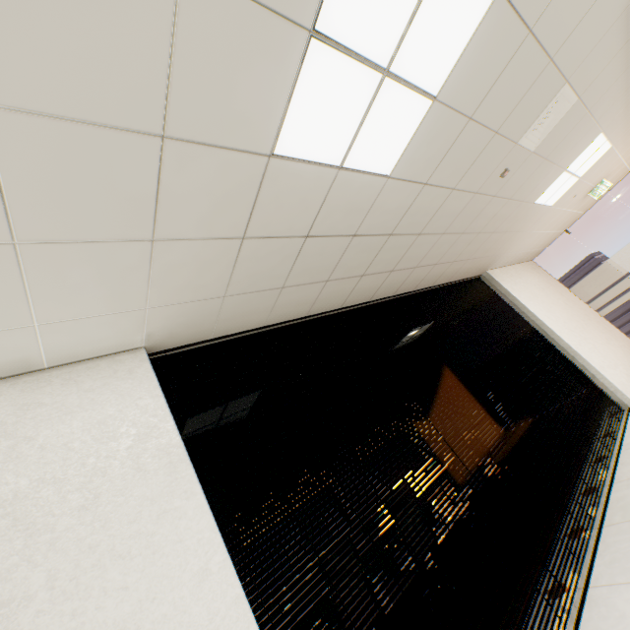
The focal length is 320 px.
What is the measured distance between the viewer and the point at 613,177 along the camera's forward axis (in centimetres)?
607

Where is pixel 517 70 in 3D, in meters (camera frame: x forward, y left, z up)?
(2.11, -1.35, 1.64)

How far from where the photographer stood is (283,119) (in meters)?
1.45

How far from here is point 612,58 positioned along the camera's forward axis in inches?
105

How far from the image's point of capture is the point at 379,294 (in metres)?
3.84

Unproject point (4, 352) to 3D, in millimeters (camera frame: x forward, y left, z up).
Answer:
(1564, 1542, -188)

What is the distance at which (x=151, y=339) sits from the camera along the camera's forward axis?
82.8 inches

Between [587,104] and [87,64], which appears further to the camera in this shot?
[587,104]

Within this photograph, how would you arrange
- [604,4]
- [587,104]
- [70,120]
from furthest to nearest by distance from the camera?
[587,104] → [604,4] → [70,120]

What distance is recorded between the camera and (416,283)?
429 cm

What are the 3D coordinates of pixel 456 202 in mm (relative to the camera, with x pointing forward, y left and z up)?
(3094, -1387, 1107)

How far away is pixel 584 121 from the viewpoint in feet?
10.9

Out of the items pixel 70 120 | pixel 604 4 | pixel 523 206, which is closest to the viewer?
pixel 70 120

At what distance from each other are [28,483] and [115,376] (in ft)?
2.07

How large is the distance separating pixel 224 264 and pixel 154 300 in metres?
0.46

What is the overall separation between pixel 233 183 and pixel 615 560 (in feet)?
12.7

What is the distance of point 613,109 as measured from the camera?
139 inches

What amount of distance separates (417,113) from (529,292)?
18.6 feet

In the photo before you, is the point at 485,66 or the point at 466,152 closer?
the point at 485,66

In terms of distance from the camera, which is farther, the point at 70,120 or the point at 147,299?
the point at 147,299

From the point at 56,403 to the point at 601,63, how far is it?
470cm

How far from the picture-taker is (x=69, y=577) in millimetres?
1314

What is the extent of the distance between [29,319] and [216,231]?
976mm
